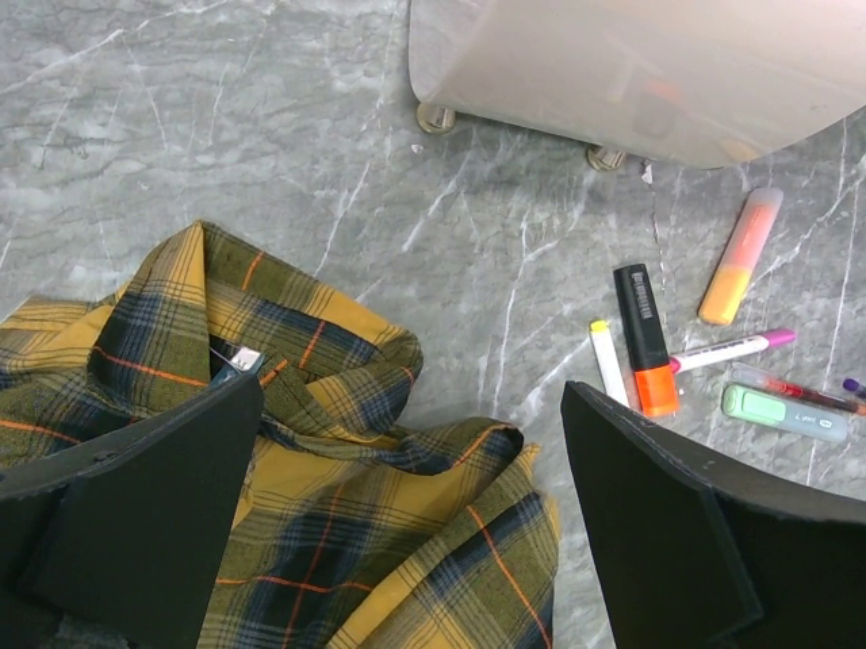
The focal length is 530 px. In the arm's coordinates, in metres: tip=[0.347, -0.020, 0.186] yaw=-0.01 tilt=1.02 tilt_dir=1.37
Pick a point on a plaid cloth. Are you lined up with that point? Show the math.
Plaid cloth: at (383, 534)
Spot straight below the gripper: (345, 386)
Error right in the image ~ 0.026 m
Error up in the image ~ -0.081 m
Image right, in the arm's axes = (cos(yaw), sin(yaw)) = (cos(-0.01), sin(-0.01)) = (1.000, -0.010)
Image up, in the arm's axes = (-sin(yaw), cos(yaw)) = (0.010, 1.000)
Move = error right * image right + error up * image up = 0.026 * (1.000, -0.010) + (-0.081) * (0.010, 1.000) = (0.025, -0.081) m
New position = tip + move = (0.347, -0.020) + (0.025, -0.081) = (0.372, -0.101) m
Distance to move = sqrt(0.025**2 + (-0.081)**2) = 0.085 m
Lined up (within 0.02 m)? 0.085 >= 0.02, so no
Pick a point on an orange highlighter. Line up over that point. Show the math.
Orange highlighter: at (732, 277)
Spot straight below the gripper: (345, 386)
Error right in the image ~ 0.283 m
Error up in the image ~ 0.082 m
Image right, in the arm's axes = (cos(yaw), sin(yaw)) = (cos(-0.01), sin(-0.01)) = (1.000, -0.010)
Image up, in the arm's axes = (-sin(yaw), cos(yaw)) = (0.010, 1.000)
Move = error right * image right + error up * image up = 0.283 * (1.000, -0.010) + 0.082 * (0.010, 1.000) = (0.284, 0.079) m
New position = tip + move = (0.347, -0.020) + (0.284, 0.079) = (0.631, 0.059) m
Distance to move = sqrt(0.284**2 + 0.079**2) = 0.295 m
Lined up before the move (within 0.02 m)? 0.295 >= 0.02, so no
